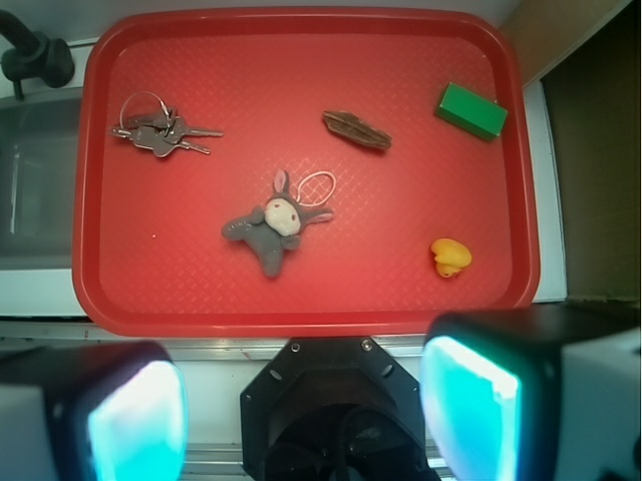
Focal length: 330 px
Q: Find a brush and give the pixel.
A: not in frame
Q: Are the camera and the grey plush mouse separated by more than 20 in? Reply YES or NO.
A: NO
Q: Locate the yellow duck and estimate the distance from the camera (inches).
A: column 450, row 257, 9 in
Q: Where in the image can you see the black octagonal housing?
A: column 336, row 411
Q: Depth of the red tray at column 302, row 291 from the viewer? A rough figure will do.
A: 9 in
